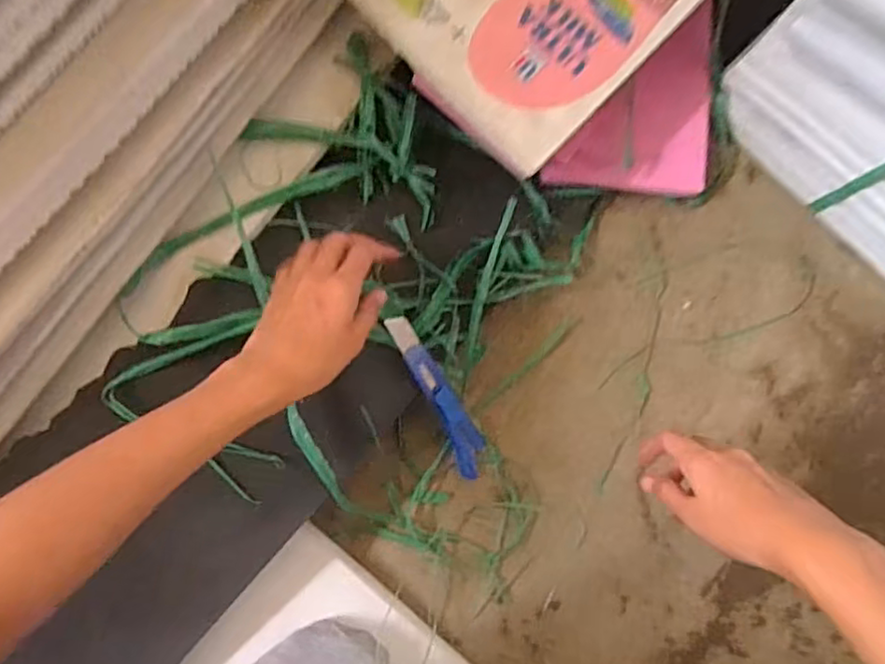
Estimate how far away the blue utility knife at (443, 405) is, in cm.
53.2
